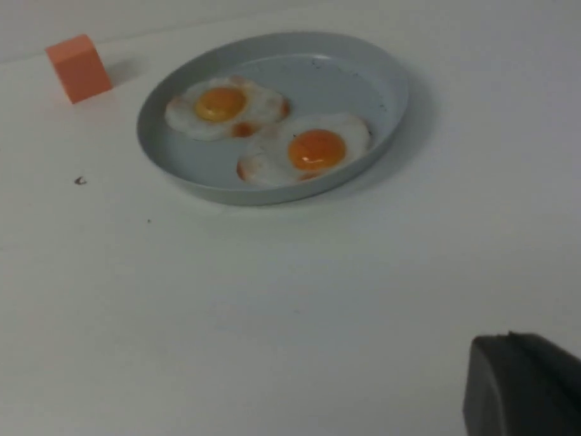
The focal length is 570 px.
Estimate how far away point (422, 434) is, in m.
0.24
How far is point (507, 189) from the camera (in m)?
0.33
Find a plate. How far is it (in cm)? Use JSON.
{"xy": [333, 74], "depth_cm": 43.4}
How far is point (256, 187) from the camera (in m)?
0.36
